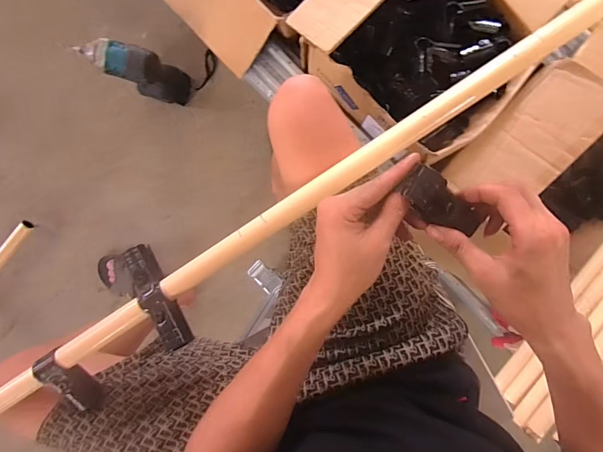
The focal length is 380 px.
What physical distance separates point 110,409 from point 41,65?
867mm

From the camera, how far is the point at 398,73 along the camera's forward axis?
2.358 ft

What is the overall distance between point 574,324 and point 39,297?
1.22 m

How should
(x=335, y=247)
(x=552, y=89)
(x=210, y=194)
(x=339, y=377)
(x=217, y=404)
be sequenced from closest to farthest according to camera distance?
(x=335, y=247)
(x=217, y=404)
(x=339, y=377)
(x=552, y=89)
(x=210, y=194)

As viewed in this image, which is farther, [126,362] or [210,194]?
[210,194]

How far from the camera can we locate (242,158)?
101.3 cm

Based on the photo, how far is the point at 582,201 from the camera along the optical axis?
2.428 feet

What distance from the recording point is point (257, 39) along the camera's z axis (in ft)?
2.38

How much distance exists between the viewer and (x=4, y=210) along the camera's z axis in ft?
3.48

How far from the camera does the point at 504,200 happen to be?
0.31 m

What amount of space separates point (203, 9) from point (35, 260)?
767 mm

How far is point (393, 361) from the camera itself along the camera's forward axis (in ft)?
1.43

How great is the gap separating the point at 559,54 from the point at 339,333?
641 millimetres

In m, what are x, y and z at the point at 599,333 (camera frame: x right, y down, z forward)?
(0.483, 0.174, 0.604)

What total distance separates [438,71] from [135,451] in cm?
73.6

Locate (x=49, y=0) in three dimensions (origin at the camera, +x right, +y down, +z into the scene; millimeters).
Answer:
(-602, -542, 944)

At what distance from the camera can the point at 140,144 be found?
96.5 cm

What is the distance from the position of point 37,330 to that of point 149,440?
86.2 cm

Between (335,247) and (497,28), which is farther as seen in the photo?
(497,28)

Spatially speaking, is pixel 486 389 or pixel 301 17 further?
pixel 301 17

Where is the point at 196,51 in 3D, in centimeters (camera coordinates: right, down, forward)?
(-24.3, -40.9, 90.8)

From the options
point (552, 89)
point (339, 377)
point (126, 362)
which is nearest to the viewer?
point (339, 377)

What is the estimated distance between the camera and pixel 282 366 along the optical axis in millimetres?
356
